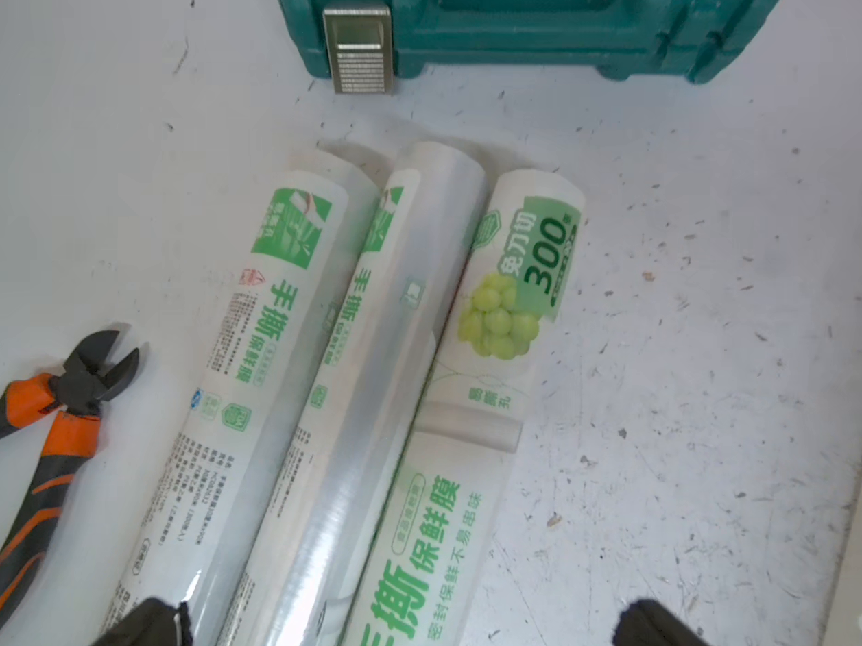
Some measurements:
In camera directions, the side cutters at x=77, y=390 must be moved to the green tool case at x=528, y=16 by 219 millimetres right, 172 millimetres up and 3 millimetres forward.
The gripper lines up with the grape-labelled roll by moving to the right.
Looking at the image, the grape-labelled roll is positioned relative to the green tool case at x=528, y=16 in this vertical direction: down.
